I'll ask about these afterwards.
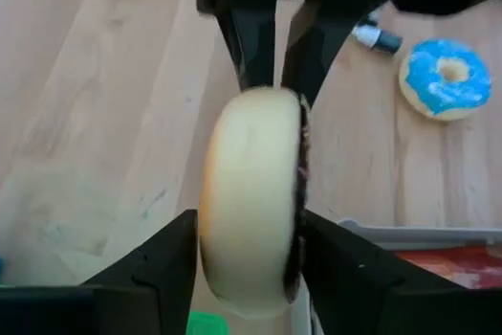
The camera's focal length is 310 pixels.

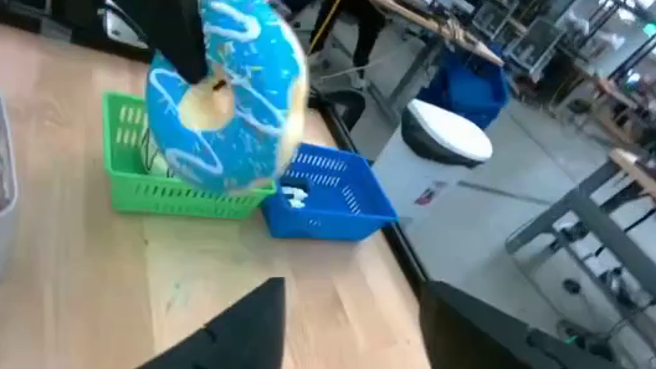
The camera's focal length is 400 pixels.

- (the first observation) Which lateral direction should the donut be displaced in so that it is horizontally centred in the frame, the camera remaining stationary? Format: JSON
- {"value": "left"}
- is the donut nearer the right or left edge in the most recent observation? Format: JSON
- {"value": "left"}
